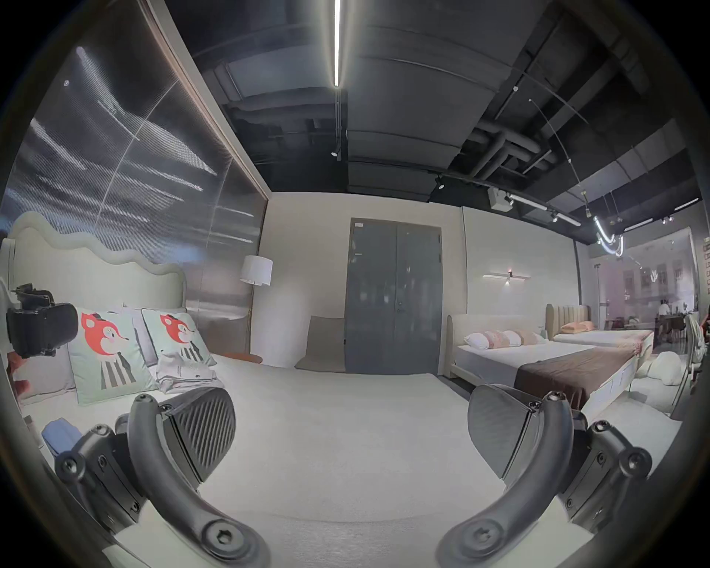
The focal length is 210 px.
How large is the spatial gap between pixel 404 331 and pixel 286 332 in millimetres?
1668

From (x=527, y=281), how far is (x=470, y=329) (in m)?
1.723

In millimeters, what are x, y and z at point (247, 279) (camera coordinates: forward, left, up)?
(2146, 1201, 60)

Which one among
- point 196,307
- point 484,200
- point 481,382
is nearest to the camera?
point 196,307

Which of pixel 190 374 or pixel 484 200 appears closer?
pixel 190 374

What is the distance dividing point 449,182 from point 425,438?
12.753 ft

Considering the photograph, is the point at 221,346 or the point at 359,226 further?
the point at 359,226

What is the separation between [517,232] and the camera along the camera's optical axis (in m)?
3.163

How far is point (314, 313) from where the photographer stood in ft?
9.438

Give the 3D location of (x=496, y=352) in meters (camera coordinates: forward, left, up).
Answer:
(2.021, -1.658, -0.785)

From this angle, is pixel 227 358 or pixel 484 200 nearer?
pixel 227 358

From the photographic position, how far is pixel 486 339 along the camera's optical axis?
2.348 meters

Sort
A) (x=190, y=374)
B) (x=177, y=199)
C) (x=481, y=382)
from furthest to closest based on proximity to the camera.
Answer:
(x=481, y=382) > (x=177, y=199) > (x=190, y=374)

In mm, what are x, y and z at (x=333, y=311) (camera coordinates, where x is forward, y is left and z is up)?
(2896, 303, -373)

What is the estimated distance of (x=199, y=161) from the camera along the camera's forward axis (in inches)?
53.70

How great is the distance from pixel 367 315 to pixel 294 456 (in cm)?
250.1

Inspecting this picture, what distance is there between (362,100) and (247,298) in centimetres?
276.1

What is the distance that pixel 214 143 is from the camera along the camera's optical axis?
1.486 metres

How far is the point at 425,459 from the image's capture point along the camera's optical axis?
446 millimetres

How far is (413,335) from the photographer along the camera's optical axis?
2.909 meters

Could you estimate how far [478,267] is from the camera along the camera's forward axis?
3034 mm

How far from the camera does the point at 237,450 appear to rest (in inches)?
15.88

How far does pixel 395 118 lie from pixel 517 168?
10.225 feet
